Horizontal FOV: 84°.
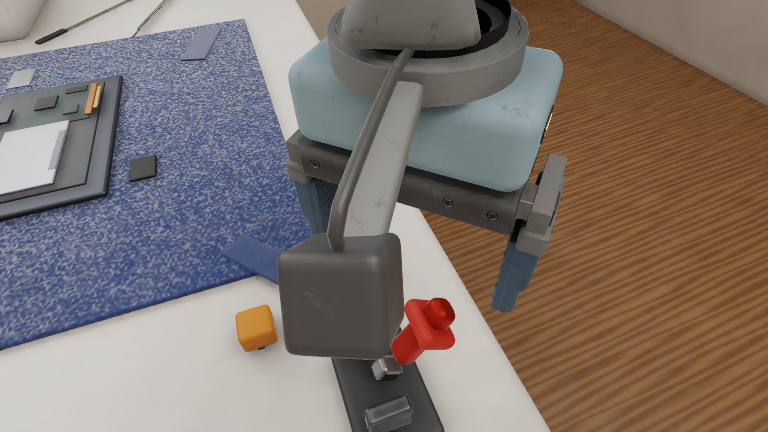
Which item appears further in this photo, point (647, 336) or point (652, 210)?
point (652, 210)

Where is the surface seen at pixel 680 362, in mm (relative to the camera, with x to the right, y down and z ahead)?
(753, 372, 1079)

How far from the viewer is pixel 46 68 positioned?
2.223ft

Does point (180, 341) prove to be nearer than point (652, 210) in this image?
Yes

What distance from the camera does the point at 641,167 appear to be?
159.7 cm

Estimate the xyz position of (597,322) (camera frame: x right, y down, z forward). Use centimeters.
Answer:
(58.4, 29.1, 116.3)

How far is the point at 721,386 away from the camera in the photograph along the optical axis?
40.77 inches

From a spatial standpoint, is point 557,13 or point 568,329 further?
point 557,13

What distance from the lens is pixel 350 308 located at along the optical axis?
0.087 m

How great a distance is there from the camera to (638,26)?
2337mm

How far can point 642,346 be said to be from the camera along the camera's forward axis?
1.112 metres

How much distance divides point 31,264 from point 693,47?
264.9cm

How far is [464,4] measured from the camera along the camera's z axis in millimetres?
114

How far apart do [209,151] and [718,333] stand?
52.01 inches

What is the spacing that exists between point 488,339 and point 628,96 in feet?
6.559

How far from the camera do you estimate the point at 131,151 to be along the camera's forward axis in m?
0.520

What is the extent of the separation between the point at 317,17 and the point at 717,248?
1980mm

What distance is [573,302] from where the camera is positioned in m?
1.208

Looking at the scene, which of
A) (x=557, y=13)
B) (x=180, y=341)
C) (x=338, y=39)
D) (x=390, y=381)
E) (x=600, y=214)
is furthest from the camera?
(x=557, y=13)

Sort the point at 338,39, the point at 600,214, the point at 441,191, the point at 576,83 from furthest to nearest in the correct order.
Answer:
the point at 576,83, the point at 600,214, the point at 441,191, the point at 338,39

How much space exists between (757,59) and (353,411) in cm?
239.2

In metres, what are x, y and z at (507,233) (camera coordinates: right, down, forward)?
(0.048, 0.007, 0.164)

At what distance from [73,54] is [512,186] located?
83.6 cm
